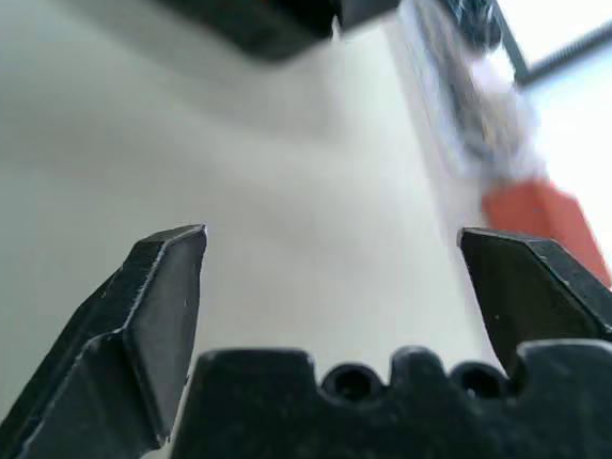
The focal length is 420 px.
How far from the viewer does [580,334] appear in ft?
0.20

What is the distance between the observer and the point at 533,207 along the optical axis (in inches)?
13.52

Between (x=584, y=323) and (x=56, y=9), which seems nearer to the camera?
(x=584, y=323)

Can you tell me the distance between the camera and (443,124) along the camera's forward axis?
367mm

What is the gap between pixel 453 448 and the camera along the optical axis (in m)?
0.05

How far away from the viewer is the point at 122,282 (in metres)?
0.07

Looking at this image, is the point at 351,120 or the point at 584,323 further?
the point at 351,120

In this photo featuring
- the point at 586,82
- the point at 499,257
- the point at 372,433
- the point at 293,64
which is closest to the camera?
the point at 372,433

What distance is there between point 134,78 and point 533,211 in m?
0.32

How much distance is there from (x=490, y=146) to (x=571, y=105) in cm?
55.3

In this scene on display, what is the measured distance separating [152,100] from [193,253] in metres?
0.06

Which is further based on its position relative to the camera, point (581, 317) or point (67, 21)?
point (67, 21)

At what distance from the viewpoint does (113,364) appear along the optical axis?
6.0cm

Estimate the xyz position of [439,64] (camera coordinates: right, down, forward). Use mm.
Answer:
(129, -160, 407)

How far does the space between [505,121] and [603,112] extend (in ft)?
1.50

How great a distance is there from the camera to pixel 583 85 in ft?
2.59

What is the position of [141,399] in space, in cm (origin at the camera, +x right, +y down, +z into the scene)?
(-2.6, 2.6, 6.5)

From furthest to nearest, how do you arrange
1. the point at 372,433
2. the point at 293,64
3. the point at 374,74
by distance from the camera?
1. the point at 374,74
2. the point at 293,64
3. the point at 372,433

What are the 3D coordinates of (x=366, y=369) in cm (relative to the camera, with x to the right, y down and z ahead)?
(0.9, 2.1, 6.2)

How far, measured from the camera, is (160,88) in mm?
141

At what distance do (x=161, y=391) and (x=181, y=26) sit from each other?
5.47 inches

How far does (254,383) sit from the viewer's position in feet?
0.18

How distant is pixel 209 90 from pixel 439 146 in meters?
0.23
